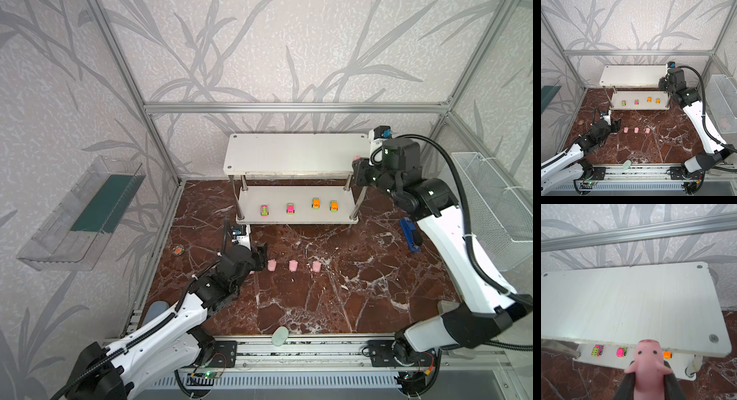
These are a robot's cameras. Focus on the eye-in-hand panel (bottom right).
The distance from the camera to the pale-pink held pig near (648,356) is eight centimetres.
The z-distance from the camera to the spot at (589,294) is twenty-eight centimetres.
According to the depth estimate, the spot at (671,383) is seven centimetres from the camera.
